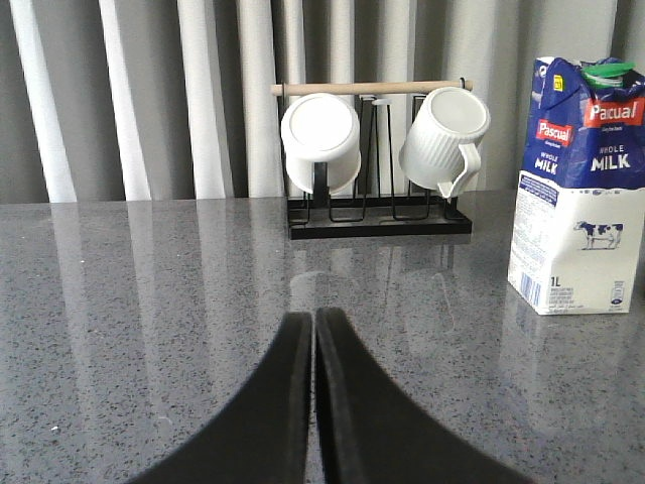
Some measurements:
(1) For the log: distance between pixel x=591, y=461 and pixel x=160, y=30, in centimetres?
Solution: 70.2 centimetres or so.
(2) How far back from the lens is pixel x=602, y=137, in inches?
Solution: 14.1 inches, roughly.
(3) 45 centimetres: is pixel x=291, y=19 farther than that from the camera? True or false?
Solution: true
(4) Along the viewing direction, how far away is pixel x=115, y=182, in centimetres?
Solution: Close to 78.5 centimetres.
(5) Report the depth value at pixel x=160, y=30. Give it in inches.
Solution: The camera is 27.8 inches from pixel x=160, y=30.
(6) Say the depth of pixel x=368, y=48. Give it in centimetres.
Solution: The depth is 73.0 centimetres.
